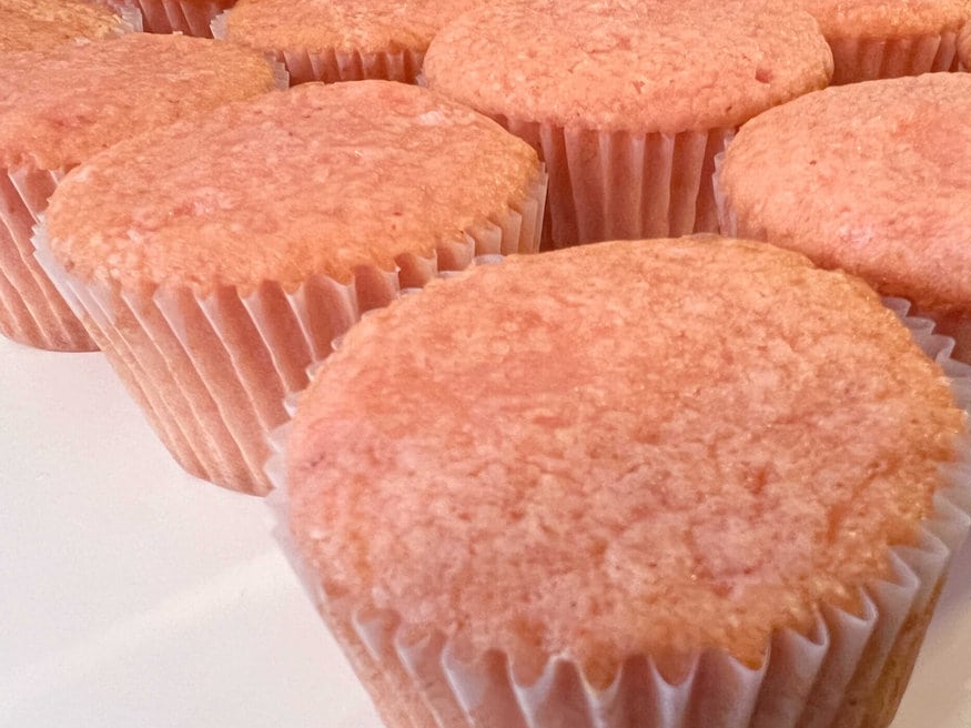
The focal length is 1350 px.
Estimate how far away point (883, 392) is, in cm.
14.6
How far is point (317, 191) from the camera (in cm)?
18.2
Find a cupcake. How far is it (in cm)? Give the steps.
Location: (631, 536)
Endpoints: (291, 553), (967, 515)
Size in pixels = sqrt((967 - 291)^2 + (553 - 515)^2) = 677 px
True size: about 6.8 cm
Depth = focal length * true size / size in pixels = 1350 * 6.8 / 677 = 13.6 cm
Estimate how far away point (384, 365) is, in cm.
14.8
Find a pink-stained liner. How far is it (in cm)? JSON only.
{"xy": [651, 721], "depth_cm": 12.9}
